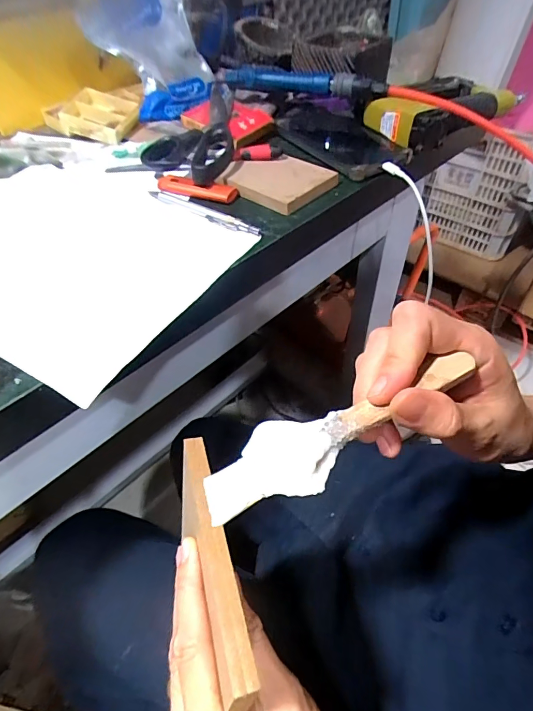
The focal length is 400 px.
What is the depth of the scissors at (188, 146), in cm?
46.4
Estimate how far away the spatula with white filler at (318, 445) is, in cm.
18.5
